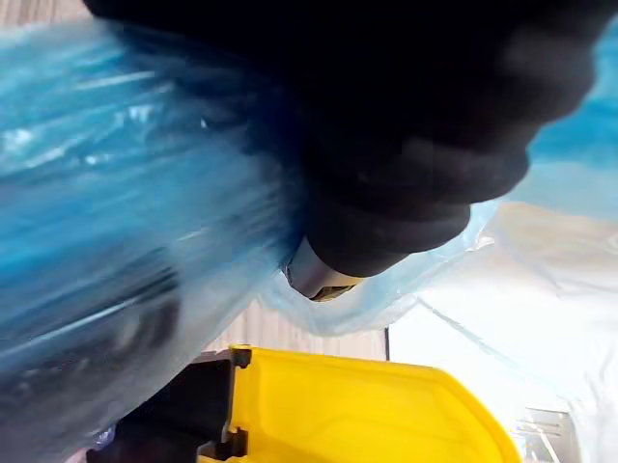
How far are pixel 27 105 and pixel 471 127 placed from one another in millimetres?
90

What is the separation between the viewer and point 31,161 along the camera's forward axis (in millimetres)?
61

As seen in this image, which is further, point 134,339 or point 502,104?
point 134,339

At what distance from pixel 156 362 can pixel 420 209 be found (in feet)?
0.294

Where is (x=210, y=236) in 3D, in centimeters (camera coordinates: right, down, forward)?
(-3.0, -0.1, 8.2)

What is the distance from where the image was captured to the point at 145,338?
3.22 inches

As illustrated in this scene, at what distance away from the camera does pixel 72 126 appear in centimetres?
6.7

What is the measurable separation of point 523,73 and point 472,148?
1.3 cm

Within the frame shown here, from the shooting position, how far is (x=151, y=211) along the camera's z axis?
2.87 inches

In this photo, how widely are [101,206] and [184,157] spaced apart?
0.022m

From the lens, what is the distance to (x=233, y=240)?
8.8cm

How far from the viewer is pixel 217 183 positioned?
3.16 inches

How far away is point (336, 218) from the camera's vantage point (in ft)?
0.249

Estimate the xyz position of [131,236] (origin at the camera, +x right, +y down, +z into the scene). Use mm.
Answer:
(-45, -1, 71)

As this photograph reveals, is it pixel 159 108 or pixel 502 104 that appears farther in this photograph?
pixel 159 108

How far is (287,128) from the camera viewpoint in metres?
0.079

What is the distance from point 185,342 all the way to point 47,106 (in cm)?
7.2

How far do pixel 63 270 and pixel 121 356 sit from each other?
3.0 cm

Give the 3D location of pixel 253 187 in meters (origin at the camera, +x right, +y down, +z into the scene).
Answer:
(-0.019, -0.015, 0.085)

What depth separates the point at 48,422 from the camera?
75 mm
